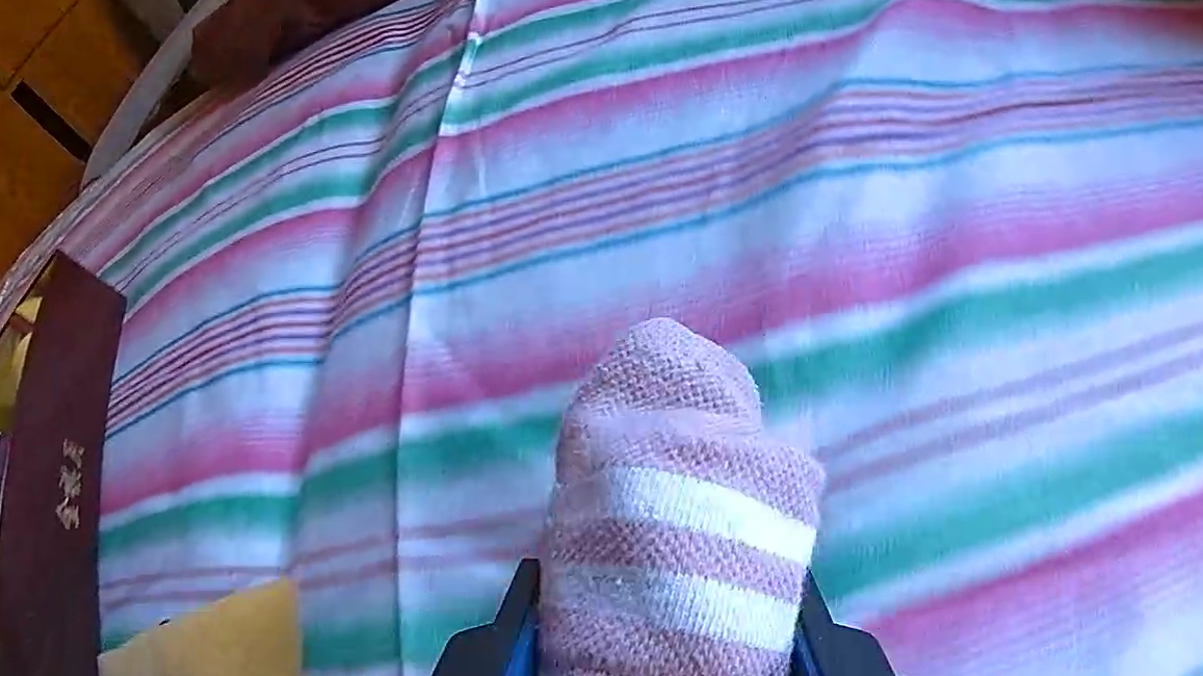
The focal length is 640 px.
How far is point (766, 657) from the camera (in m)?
0.089
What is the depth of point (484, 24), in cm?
24.1
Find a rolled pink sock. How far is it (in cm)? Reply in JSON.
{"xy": [679, 566], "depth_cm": 9.0}
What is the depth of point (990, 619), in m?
0.113
